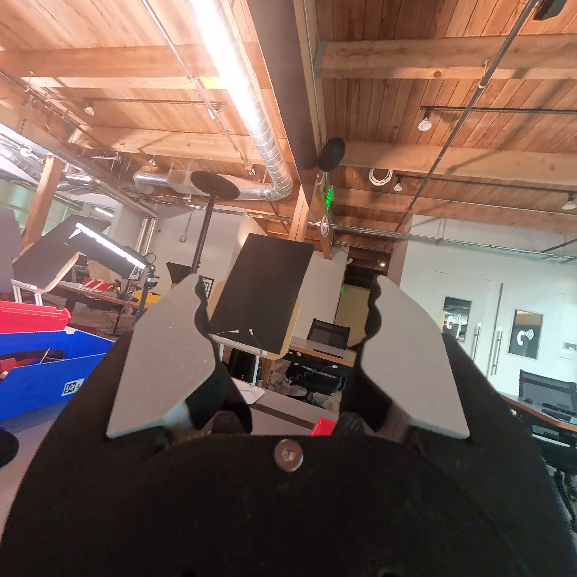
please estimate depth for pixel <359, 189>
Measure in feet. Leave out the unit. 14.6
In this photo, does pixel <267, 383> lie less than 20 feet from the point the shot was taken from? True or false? true
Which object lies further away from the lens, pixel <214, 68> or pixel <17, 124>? pixel <17, 124>
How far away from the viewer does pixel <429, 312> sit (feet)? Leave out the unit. 15.1
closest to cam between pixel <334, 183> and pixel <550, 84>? pixel <550, 84>
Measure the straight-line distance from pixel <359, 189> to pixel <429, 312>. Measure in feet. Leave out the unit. 8.7
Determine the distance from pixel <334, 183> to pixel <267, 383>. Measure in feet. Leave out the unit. 11.8
